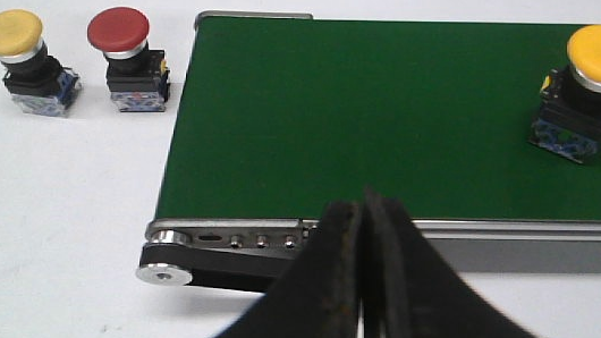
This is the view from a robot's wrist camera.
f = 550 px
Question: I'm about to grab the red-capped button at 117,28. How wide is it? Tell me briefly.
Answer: 1.5 inches wide.

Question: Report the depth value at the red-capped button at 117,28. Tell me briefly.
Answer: Roughly 14.2 inches from the viewpoint.

